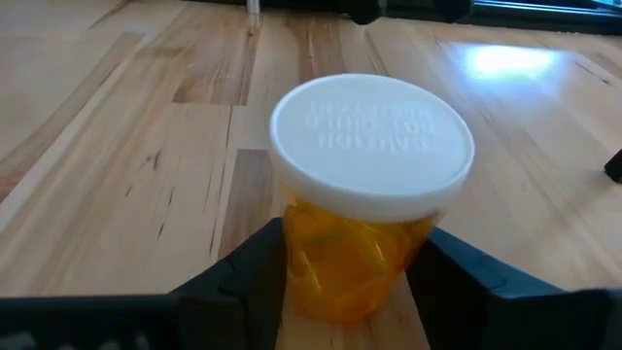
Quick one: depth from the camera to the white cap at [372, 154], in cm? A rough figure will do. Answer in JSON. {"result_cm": 7}
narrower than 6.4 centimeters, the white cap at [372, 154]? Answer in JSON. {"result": true}
